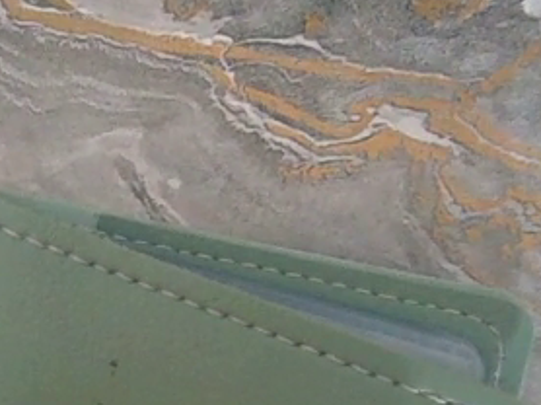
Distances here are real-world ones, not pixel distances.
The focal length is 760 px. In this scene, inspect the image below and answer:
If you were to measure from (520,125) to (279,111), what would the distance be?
0.089 ft

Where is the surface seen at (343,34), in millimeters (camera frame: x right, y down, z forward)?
(8, -20, 96)

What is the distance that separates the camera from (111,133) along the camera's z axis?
96mm

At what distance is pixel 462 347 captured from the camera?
90mm

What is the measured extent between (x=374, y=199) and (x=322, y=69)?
1.7 cm

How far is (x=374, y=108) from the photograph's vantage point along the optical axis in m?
0.095

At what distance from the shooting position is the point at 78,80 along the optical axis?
9.7 cm

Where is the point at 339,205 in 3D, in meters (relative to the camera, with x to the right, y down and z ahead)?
(0.008, 0.001, 0.094)

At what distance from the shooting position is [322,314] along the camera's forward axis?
0.305ft

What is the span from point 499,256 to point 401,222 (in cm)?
1.1

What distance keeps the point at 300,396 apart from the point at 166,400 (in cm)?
1.5

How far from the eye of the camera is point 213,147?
0.095 metres

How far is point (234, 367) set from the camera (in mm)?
81

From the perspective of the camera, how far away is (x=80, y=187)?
3.78 inches

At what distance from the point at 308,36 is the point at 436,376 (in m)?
0.043

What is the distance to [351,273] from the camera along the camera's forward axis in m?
0.092

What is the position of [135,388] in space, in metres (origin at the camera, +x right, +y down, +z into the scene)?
(-0.015, 0.021, 0.083)

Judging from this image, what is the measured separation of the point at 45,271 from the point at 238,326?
0.075 ft
